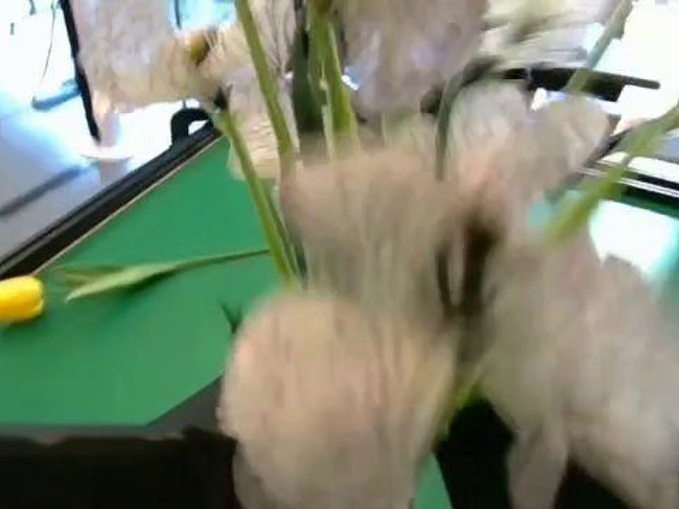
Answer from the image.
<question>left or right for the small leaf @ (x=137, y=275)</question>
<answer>Left.</answer>
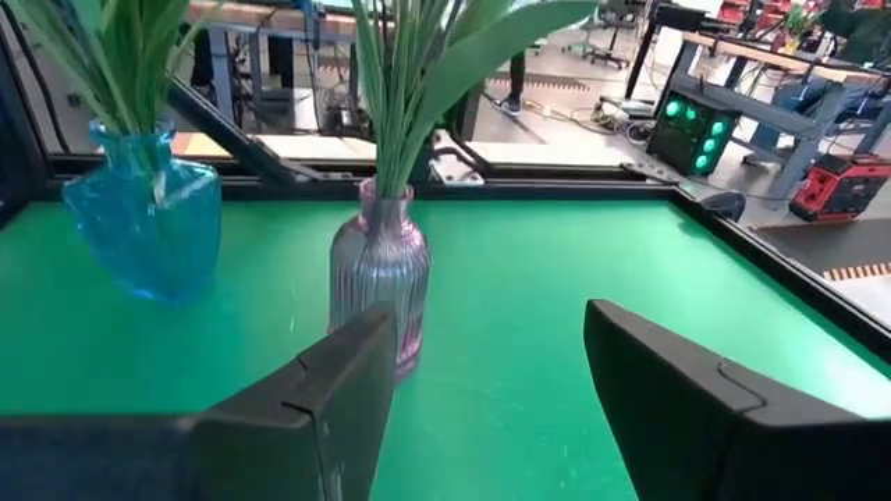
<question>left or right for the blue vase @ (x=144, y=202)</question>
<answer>Left.</answer>
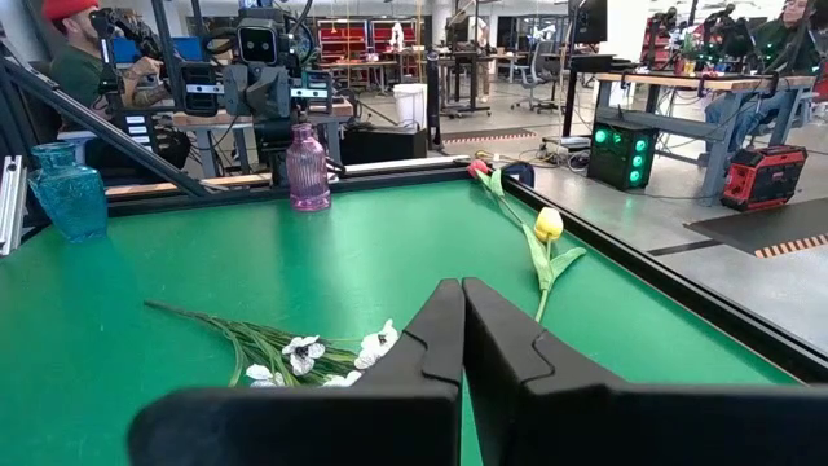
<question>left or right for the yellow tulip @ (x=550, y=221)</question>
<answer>Right.</answer>
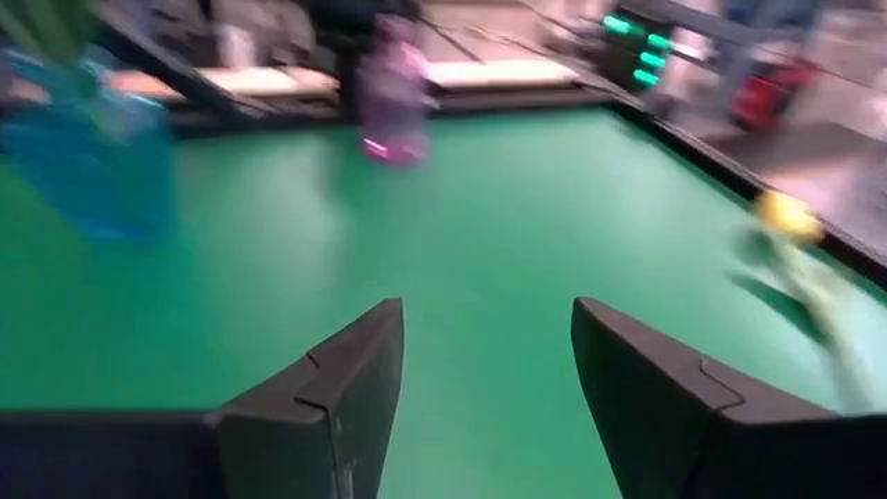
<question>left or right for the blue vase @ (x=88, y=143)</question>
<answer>Left.</answer>
